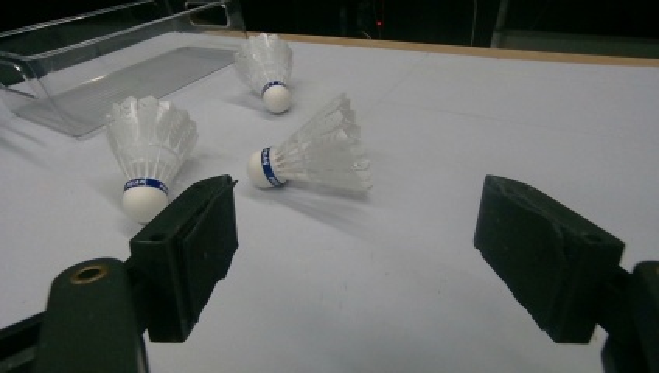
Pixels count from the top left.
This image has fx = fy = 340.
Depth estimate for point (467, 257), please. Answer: about 17.3 centimeters
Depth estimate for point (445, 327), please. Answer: about 14.6 centimeters
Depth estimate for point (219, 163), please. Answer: about 26.1 centimeters
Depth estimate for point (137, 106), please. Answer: about 22.7 centimeters
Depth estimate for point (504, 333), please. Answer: about 14.1 centimeters
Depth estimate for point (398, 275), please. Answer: about 16.9 centimeters
